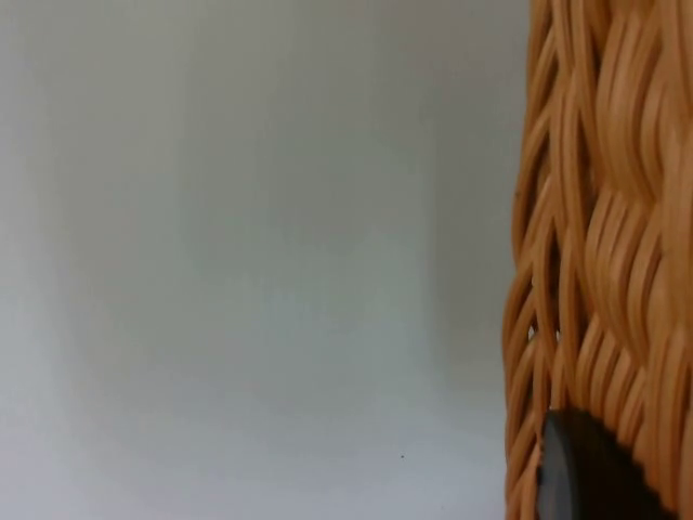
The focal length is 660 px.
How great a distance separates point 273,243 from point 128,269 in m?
0.048

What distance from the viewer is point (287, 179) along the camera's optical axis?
22.8cm

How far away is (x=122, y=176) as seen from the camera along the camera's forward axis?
204 millimetres

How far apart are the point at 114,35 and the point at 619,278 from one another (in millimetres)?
159

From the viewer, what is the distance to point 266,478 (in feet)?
0.805

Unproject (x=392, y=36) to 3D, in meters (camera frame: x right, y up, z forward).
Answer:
(0.015, 0.083, 0.236)

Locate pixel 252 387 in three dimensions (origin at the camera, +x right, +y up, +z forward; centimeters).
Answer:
(-3.5, -4.1, 23.6)

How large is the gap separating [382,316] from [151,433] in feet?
0.305

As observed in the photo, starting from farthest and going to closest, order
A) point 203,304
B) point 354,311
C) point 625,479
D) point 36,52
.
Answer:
point 354,311 > point 203,304 > point 36,52 > point 625,479

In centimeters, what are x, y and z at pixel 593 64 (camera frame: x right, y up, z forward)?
(4.1, 3.5, 11.3)

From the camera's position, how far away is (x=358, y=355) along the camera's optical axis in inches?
9.99

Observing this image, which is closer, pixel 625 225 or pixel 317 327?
pixel 625 225

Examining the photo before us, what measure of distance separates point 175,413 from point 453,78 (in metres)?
0.157

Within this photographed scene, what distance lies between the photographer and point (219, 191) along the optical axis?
0.714ft

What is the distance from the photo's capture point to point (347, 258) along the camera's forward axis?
0.800 feet

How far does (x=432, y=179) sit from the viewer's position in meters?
0.255

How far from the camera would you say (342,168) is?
0.236 meters

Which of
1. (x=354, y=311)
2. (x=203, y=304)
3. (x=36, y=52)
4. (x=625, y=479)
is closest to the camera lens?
(x=625, y=479)

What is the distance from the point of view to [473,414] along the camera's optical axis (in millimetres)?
286

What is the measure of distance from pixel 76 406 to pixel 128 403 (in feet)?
0.051

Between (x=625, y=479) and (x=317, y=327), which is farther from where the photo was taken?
(x=317, y=327)

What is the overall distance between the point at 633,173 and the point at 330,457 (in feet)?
0.602

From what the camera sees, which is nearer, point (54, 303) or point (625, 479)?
point (625, 479)
